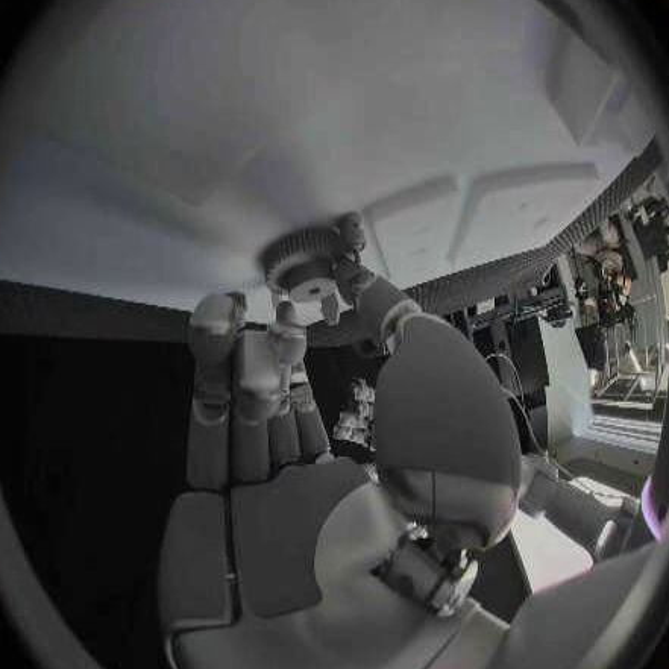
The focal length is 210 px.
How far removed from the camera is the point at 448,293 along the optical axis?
0.33 meters

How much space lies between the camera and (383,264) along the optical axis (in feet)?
0.55

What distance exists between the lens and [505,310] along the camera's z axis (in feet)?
2.55

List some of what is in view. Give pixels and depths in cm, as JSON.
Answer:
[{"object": "board", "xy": [279, 116], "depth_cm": 4.7}]

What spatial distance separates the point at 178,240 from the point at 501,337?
3.795 ft

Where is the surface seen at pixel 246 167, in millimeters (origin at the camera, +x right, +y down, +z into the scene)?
(-32, -49, 61)

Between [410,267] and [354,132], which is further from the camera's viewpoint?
[410,267]

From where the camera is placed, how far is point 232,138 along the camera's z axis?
0.153 ft

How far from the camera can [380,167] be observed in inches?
2.99

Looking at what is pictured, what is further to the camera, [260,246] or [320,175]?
[260,246]

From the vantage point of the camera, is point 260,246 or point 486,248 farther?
point 486,248

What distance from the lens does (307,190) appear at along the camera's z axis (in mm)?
82

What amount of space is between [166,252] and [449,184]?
151 millimetres

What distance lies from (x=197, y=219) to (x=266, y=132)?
0.05m

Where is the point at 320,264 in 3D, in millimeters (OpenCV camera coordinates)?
(-8, -33, 118)

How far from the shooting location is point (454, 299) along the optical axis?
1.280 feet

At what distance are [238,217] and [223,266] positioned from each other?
41mm

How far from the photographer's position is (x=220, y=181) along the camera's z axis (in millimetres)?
61
